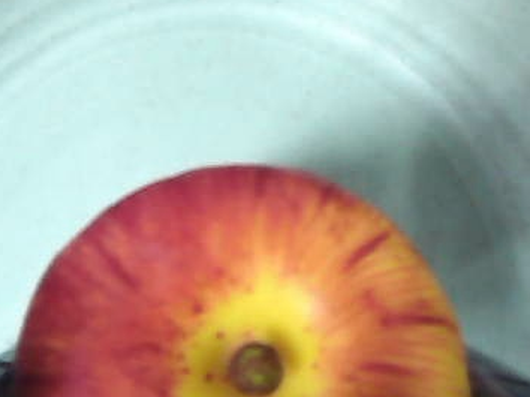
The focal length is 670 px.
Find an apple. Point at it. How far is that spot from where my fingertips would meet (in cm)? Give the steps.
Where the fingertips would meet: pixel (241, 358), depth ≈ 13.4 cm
Apple: pixel (241, 361), depth ≈ 8.9 cm
Ahead = object depth − fingertip depth = 8.9 − 13.4 = -4.5 cm
Right of the fingertips ≈ 0.0 cm
Down from the fingertips ≈ -0.8 cm
Distance = √(ahead² + right² + down²) = √((-4.5)² + 0.0² + (-0.8)²) = 4.6 cm
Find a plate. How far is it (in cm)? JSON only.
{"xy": [99, 35], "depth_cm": 15.4}
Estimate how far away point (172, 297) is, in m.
0.090
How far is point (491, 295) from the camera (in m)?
0.147
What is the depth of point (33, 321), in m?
0.096
